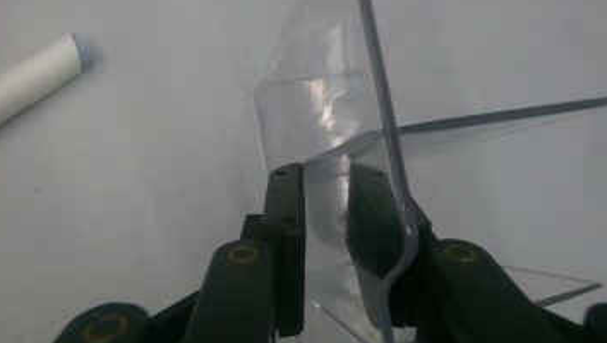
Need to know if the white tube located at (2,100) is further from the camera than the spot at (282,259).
yep

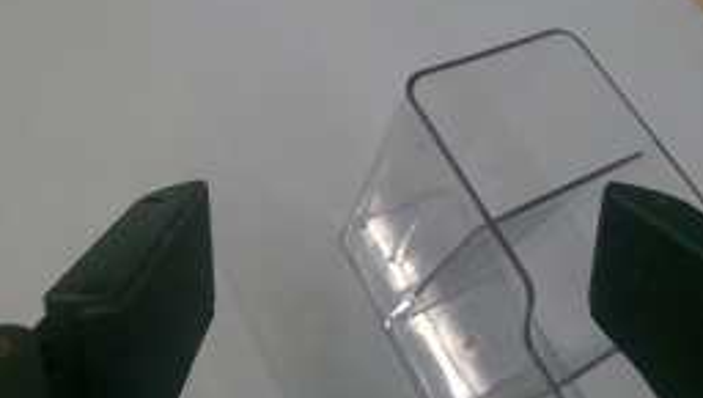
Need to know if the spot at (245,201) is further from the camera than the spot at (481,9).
nope

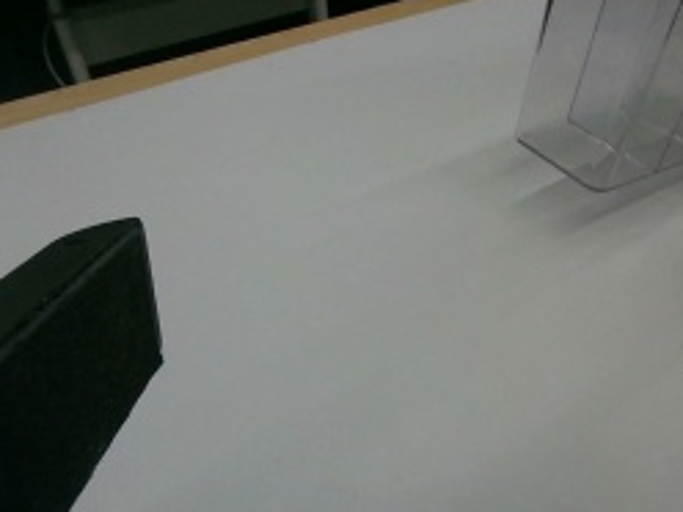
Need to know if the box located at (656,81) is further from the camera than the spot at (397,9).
nope

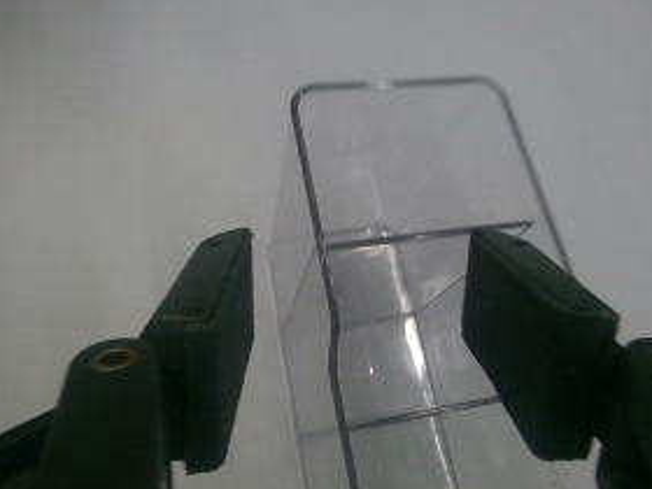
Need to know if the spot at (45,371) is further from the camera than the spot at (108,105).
nope

